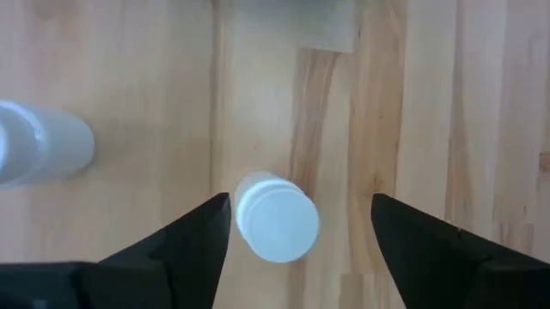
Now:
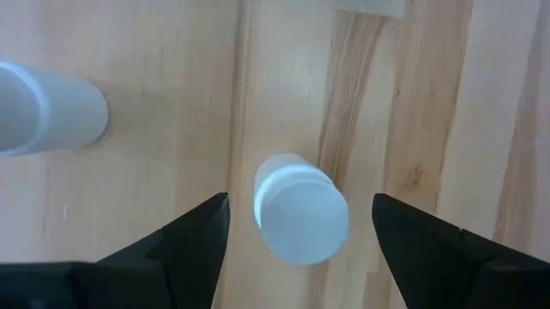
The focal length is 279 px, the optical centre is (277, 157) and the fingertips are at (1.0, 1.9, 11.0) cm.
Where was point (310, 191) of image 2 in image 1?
[285, 199]
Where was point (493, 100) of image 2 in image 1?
[431, 118]
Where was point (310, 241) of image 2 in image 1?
[287, 240]
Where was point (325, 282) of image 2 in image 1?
[303, 283]
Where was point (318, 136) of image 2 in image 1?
[288, 154]
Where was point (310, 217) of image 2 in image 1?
[286, 220]
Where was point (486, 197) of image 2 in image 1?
[434, 200]
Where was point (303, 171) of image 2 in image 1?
[279, 183]
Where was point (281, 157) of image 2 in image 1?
[257, 173]
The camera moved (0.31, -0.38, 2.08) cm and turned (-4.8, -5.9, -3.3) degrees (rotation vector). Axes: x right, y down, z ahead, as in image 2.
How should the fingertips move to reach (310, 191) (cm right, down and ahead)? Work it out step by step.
In image 1: (285, 199)
Lens distortion: small
Without the rotation = (285, 199) rotated by (4.8, 5.9, 3.3) degrees = (312, 177)
Shift in y = 177 - 191 = -14 px
Pixels from centre = 177 - 157 = 20 px
Depth = (focal length * move down - pixels from centre * move ahead) / shift = (279 * (-0.38) - 20 * 2.08) / (-14) = (-106.02 - 41.6) / (-14) = -147.62 / (-14) = 10.5 cm
Right of the camera = (x - centre x) * depth / focal length = (310 - 277) * 10.5 / 279 = 1.2 cm
Down from the camera = (y - centre y) * depth / focal length = (191 - 157) * 10.5 / 279 = 1.3 cm
From the fingertips = (right, down, depth) - fingertips = (1.2, 1.3, 10.5) - (1.0, 1.9, 11.0) = (0.2, -0.6, -0.5) cm
Would closing now pinch that exact spot? yes
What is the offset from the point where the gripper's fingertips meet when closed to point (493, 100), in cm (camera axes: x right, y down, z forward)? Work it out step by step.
In image 1: (431, 118)
Lens distortion: small, but the point shifts too little to triangulate reliably
Estimated depth: about 17.7 cm
Right of the camera: about 13.9 cm
Down from the camera: about -3.6 cm
From the fingertips = (right, down, depth) - fingertips = (13.9, -3.6, 17.7) - (1.0, 1.9, 11.0) = (12.9, -5.5, 6.7) cm
Would closing now pinch that exact spot? no
